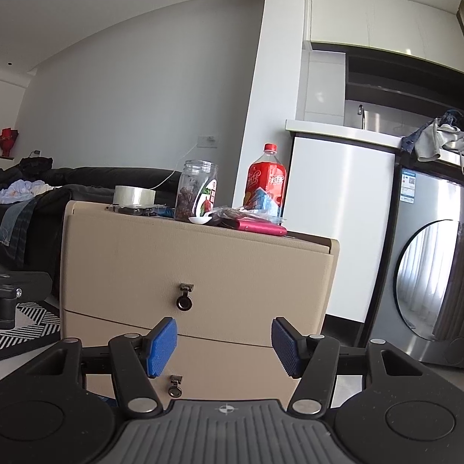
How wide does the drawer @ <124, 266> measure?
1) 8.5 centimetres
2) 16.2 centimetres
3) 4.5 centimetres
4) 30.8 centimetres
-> 2
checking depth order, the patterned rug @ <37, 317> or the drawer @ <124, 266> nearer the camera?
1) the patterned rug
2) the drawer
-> 2
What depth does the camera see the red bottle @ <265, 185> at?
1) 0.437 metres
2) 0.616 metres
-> 2
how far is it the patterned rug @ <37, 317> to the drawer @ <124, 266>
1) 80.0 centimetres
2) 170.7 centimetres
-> 1
